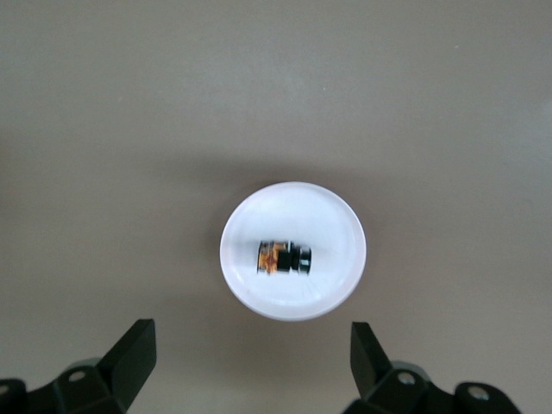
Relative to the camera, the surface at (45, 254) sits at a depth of 43 centimeters.
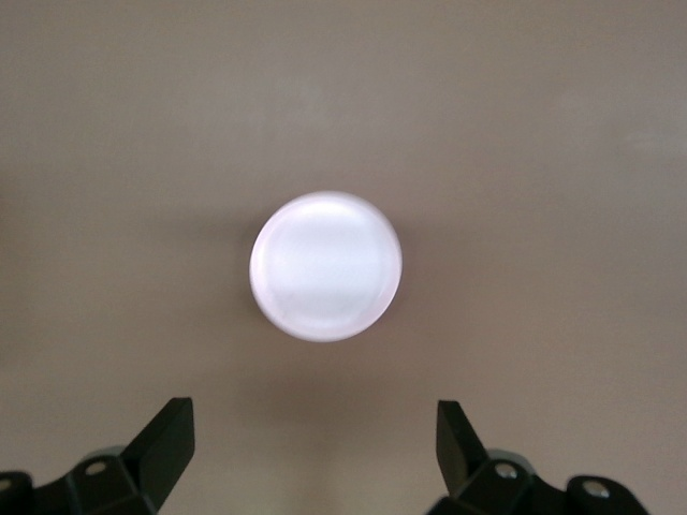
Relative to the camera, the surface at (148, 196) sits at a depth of 49 centimeters.
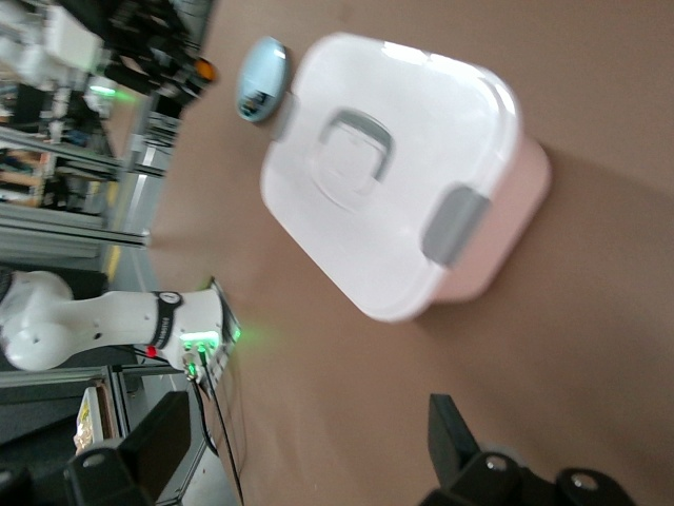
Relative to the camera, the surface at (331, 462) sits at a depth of 62 centimeters.
